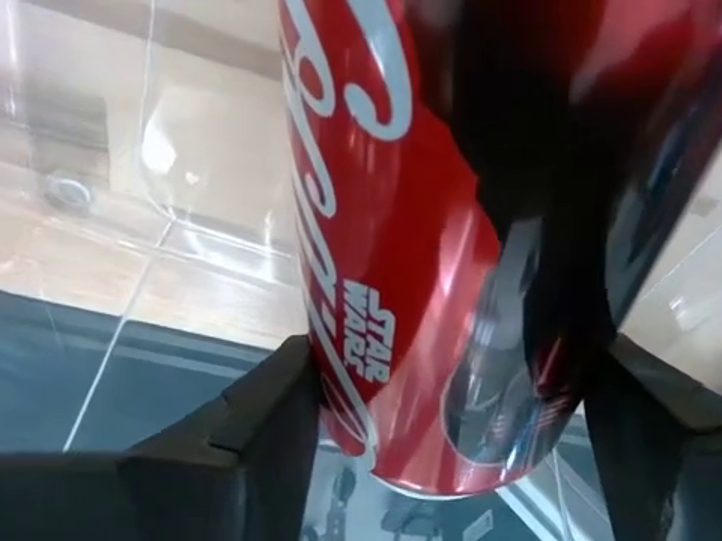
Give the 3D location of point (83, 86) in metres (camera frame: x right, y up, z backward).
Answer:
(-0.057, 0.038, -0.102)

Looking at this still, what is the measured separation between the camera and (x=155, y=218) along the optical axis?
0.116m

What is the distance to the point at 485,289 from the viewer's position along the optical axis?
0.064 m

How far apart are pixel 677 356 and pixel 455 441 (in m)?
0.110

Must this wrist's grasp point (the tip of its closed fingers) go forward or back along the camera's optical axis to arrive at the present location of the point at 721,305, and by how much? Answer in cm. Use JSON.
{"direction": "forward", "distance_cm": 2.9}

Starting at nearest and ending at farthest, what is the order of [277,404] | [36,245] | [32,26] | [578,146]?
1. [578,146]
2. [277,404]
3. [32,26]
4. [36,245]

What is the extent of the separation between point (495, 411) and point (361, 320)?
0.027 m

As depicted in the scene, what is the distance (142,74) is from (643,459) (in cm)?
11.2

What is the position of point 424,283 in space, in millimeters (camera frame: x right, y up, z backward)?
(9, -2, -65)

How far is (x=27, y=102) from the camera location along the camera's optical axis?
10.5 centimetres

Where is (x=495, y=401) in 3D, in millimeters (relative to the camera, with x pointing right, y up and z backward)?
(22, -21, -77)

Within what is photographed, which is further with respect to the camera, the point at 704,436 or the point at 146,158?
the point at 146,158

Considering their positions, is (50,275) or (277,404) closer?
(277,404)

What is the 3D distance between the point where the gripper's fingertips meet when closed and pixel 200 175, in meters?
0.066

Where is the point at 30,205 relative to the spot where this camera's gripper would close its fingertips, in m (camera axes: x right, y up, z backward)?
(-0.095, 0.035, -0.012)

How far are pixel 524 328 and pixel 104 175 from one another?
0.324 feet

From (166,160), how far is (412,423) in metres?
0.077

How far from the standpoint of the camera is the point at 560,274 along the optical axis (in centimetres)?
6.3

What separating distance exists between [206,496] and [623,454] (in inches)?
2.33

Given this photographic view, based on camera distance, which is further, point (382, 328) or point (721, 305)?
point (721, 305)

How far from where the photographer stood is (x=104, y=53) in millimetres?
97

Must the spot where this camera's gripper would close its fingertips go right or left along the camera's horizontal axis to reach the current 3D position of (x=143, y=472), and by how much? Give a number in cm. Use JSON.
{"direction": "left", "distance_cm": 3.3}

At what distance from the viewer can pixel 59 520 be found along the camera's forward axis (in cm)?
3.7

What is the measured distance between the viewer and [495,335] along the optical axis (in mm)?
69

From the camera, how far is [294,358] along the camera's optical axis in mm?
90

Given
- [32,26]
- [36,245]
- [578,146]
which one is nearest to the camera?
[578,146]

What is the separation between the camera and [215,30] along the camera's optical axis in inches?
3.67
